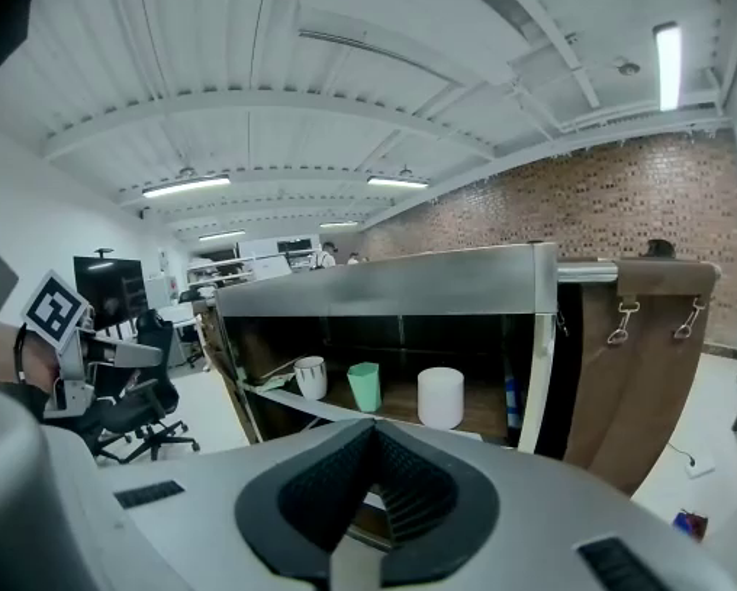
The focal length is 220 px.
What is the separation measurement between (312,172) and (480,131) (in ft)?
8.93

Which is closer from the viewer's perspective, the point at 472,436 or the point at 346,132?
the point at 472,436

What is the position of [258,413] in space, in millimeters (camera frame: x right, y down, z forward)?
(-370, 384, 630)

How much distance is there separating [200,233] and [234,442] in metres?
5.41

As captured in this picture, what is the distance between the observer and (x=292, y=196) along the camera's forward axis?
458.4 cm

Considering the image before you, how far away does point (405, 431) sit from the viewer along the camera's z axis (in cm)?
8.9

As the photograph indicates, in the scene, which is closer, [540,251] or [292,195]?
[540,251]

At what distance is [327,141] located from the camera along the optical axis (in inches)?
106.34

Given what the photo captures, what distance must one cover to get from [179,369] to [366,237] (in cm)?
566.4

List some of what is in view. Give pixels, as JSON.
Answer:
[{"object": "brown side panel", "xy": [646, 363]}]

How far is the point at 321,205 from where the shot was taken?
5.03 metres

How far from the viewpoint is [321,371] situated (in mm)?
498

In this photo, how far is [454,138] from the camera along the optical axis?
263.2 centimetres

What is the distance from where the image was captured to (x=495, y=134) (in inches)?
102.21

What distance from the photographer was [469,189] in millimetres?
3645

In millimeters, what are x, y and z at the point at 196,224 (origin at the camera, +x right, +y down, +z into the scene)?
(-4101, -1755, 4442)

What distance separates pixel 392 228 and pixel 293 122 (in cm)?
381.5

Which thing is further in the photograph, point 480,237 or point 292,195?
point 292,195
